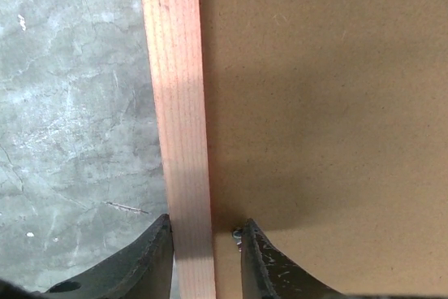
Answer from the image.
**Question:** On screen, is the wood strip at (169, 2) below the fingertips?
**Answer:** no

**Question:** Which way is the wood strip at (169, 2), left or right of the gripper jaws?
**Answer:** left

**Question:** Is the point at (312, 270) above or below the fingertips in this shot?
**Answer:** below

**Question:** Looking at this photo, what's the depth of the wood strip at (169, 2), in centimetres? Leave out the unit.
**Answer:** 10.6

